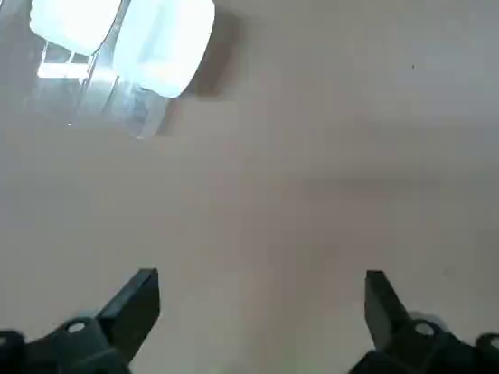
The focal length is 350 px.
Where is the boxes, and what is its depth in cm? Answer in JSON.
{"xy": [164, 31], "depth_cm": 47.9}
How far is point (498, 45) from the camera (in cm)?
59.7
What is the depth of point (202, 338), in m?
0.684
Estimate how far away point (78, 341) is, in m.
0.092
